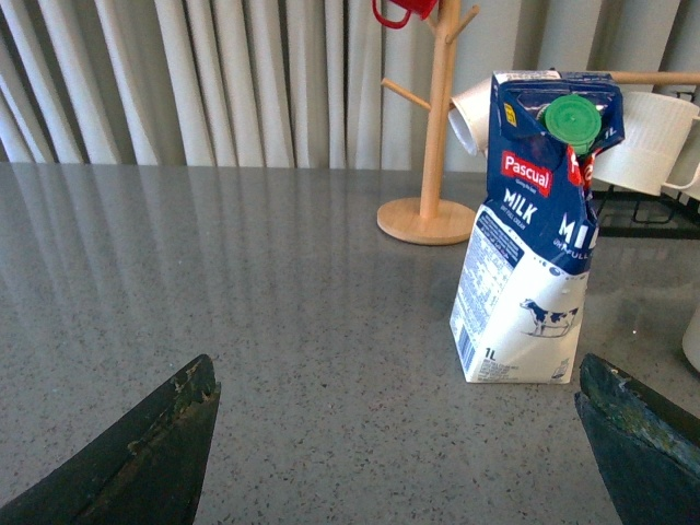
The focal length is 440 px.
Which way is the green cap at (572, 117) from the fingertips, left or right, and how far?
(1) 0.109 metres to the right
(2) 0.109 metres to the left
1
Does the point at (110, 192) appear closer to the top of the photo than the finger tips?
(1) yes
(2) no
1
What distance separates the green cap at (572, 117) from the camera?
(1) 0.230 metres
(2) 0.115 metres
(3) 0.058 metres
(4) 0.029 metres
1
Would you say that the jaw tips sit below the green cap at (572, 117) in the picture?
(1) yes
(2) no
1
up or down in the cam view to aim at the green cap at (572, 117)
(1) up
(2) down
1
